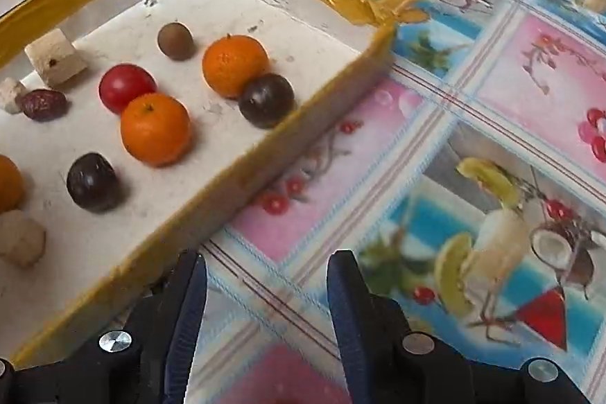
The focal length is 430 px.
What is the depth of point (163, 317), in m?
0.09
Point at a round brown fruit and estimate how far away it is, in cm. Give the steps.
Location: (266, 100)
Opposite edges: (246, 119), (285, 80)
Span in the image = √((285 − 246)² + (119 − 80)²) = 55 px
True span ≈ 2.8 cm
Distance from the camera = focal length × true span ÷ span in the image = 430 × 2.8 ÷ 55 = 21.9 cm
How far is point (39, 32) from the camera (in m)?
0.25
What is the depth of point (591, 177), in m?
0.19
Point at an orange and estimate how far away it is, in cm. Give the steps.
Location: (154, 125)
Opposite edges: (156, 93), (156, 166)
Span in the image = 166 − 93 = 73 px
True span ≈ 3.5 cm
Distance from the camera = focal length × true span ÷ span in the image = 430 × 3.5 ÷ 73 = 20.6 cm
